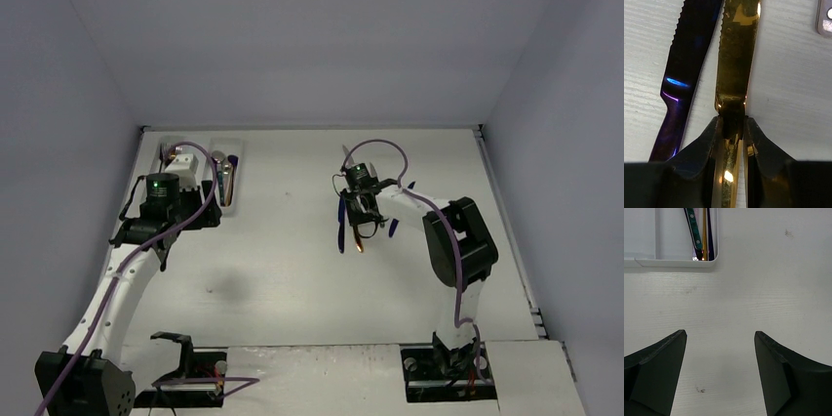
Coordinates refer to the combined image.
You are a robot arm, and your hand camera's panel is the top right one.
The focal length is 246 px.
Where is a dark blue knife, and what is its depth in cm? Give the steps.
Position in the image: (695, 33)
Opposite edges: (671, 44), (706, 54)
Span in pixels = sqrt((706 - 671)**2 + (54 - 44)**2) = 36 px
True span ~ 1.9 cm
Distance from the camera = focal length * true span / span in pixels = 246 * 1.9 / 36 = 13.0 cm
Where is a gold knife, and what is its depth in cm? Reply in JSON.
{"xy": [738, 33], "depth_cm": 12.7}
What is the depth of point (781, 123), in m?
0.15
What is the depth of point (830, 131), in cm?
15.0
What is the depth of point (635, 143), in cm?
15.6
